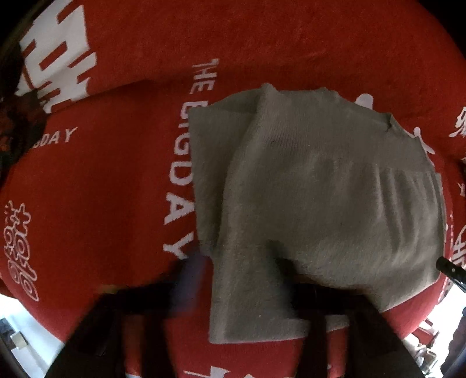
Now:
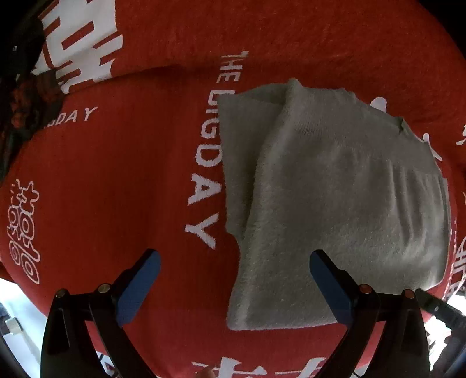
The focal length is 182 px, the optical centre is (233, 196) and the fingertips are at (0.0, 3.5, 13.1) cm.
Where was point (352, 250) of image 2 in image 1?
[333, 264]
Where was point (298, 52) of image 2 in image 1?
[271, 54]
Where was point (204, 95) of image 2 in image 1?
[176, 109]
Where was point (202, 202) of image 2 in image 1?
[177, 221]
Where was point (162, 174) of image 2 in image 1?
[139, 194]
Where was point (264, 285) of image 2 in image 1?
[239, 303]
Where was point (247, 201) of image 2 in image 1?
[216, 223]
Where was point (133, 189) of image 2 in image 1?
[113, 210]
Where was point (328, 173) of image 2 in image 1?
[305, 185]
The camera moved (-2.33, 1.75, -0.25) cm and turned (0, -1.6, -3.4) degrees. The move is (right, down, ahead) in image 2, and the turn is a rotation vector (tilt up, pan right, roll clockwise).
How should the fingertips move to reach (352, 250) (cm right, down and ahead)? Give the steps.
Match in image 1: (333, 264)
Lens distortion: noticeable, but triangulation still works here
With the camera's turn undone = (333, 264) rotated by (0, 1.6, 3.4) degrees = (335, 271)
Disparity in y = 271 - 250 = 21 px
Pixels from centre = 271 - 196 = 75 px
Depth = (focal length · move down - pixels from centre · move ahead) / disparity = (182 · 1.75 - 75 · (-0.25)) / 21 = (318.5 - (-18.75)) / 21 = 337.25 / 21 = 16.1 cm
Right of the camera ≈ 13.0 cm
Down from the camera ≈ 5.9 cm
From the fingertips = (right, down, depth) - fingertips = (13.0, 5.9, 16.1) - (0.0, 3.5, 13.1) = (13.0, 2.4, 3.0) cm
Is that point where the fingertips would close? no
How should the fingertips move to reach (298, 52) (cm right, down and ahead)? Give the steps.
Match in image 1: (271, 54)
Lens distortion: too large to triangulate
Depth ≈ 17.1 cm
Right of the camera ≈ 8.6 cm
Down from the camera ≈ -19.1 cm
From the fingertips = (right, down, depth) - fingertips = (8.6, -19.1, 17.1) - (0.0, 3.5, 13.1) = (8.6, -22.6, 4.0) cm
Is that point where the fingertips would close? no
